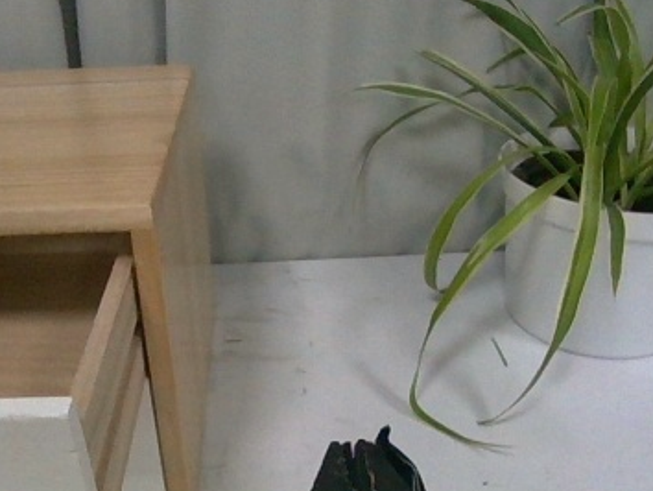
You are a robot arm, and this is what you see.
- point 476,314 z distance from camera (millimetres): 628
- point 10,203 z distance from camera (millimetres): 311
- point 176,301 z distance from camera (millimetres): 370
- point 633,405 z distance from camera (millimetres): 529
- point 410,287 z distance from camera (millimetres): 668
